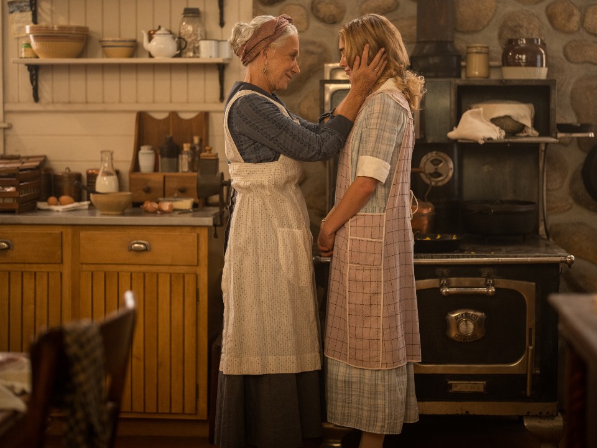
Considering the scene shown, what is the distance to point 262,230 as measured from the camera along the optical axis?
2656 millimetres

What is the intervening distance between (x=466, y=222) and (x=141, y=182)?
1.49 meters

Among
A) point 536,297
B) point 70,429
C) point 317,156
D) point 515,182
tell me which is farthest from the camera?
point 515,182

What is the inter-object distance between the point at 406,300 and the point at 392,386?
0.29 m

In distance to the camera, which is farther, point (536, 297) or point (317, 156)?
point (536, 297)

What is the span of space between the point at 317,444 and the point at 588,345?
2186 mm

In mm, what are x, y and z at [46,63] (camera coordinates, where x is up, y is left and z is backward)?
(768, 1209, -3853)

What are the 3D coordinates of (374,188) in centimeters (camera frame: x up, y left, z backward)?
(11, -24, -251)

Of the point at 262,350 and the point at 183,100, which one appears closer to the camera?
the point at 262,350

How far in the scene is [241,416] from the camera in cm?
271

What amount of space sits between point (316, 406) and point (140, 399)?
0.91 metres

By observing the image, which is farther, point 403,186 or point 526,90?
point 526,90

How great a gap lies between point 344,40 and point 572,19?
4.98ft

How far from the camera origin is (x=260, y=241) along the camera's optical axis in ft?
8.70

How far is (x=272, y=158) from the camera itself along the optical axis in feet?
8.70

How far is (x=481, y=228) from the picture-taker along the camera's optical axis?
324 centimetres

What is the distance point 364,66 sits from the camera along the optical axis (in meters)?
2.56

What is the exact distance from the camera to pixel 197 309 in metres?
3.23

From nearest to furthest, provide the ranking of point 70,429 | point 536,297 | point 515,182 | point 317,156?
point 70,429
point 317,156
point 536,297
point 515,182

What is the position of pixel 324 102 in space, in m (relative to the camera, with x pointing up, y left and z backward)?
(0.51, -0.11, -3.37)

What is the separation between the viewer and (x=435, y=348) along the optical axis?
3.07 metres

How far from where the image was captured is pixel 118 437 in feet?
11.3

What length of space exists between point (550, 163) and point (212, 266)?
1.62 m
